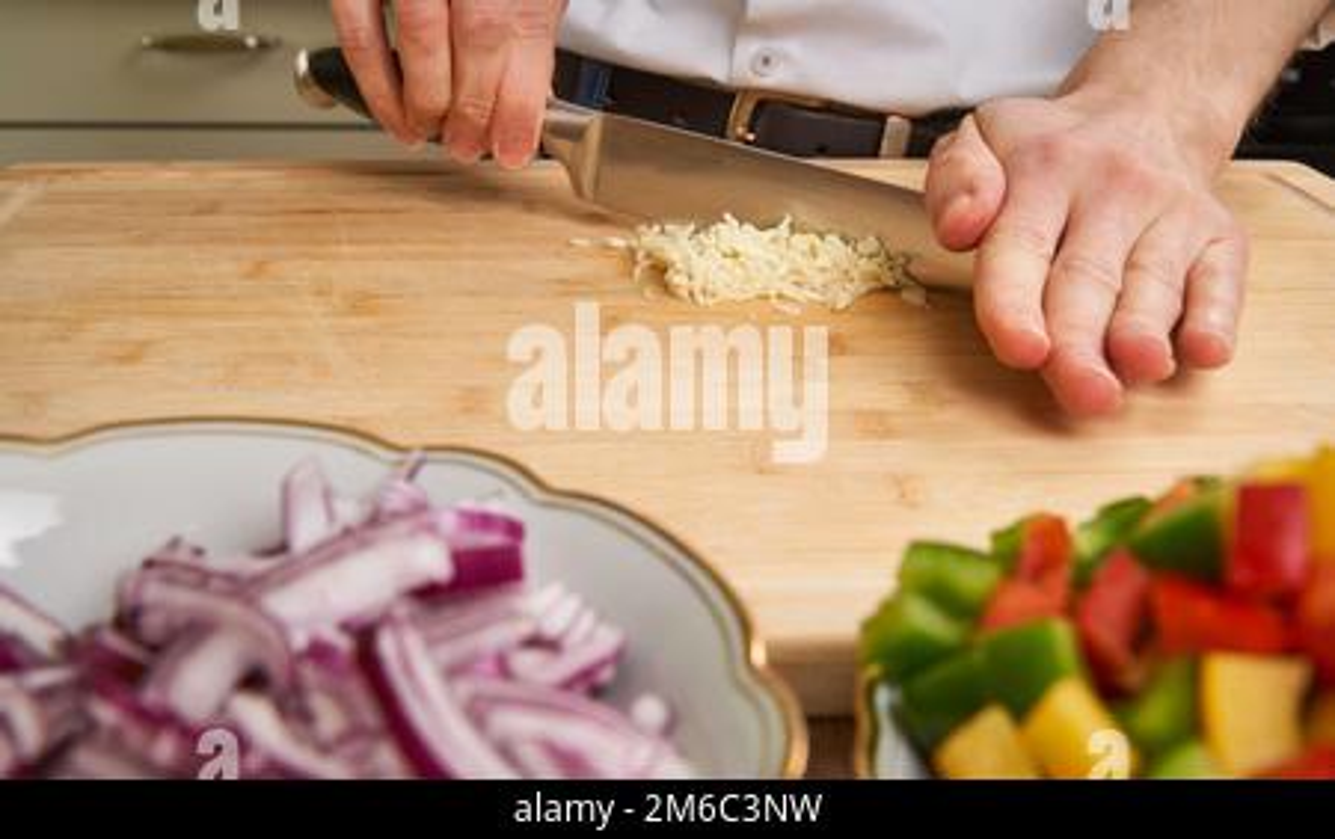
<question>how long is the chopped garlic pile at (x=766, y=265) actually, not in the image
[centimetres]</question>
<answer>11.8 centimetres.</answer>
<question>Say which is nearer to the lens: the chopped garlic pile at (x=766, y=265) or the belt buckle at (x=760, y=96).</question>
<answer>Should be the chopped garlic pile.</answer>
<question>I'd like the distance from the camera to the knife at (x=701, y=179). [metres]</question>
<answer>Somewhere near 0.910 metres.</answer>
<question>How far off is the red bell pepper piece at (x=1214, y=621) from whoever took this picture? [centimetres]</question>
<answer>Around 51.7 centimetres.</answer>
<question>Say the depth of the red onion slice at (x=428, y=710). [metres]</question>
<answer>Its depth is about 0.534 metres.</answer>
